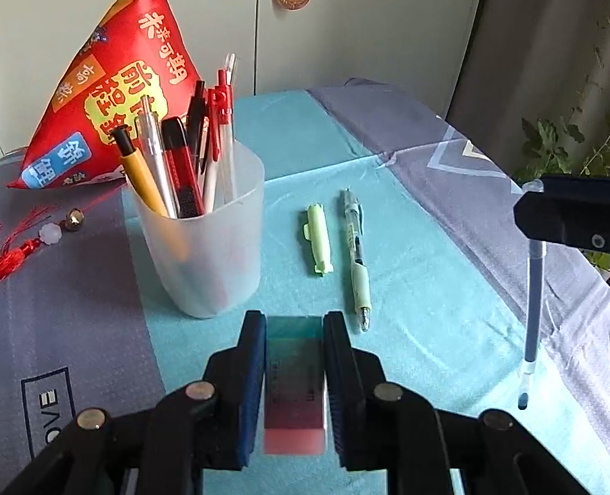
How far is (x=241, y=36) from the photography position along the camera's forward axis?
1.805ft

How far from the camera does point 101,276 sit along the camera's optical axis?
23.8 centimetres

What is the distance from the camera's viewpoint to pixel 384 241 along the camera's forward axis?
28.9 centimetres

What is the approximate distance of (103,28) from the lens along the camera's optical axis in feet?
0.71

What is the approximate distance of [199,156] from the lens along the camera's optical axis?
19.7 cm

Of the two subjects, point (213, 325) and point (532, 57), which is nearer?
point (213, 325)

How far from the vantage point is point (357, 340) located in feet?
0.75

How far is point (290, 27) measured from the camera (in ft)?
1.87

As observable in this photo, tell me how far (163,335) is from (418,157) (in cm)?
30.8

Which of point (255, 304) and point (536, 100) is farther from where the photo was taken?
point (536, 100)

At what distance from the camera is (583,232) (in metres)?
0.09

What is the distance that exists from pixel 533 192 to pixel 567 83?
2.401ft

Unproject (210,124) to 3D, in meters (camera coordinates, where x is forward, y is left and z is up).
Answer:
(0.189, 0.053, 0.069)

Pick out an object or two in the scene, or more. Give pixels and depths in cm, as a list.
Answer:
- bench (415,319): 24.2 cm
- eraser (295,389): 10.9 cm
- pen cup (198,236): 16.9 cm

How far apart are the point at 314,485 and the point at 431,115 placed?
1.481 ft

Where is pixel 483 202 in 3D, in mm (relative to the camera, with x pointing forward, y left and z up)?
(336, -183, 44)

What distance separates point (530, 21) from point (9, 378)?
1.03 m

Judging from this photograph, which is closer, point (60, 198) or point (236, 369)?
point (236, 369)
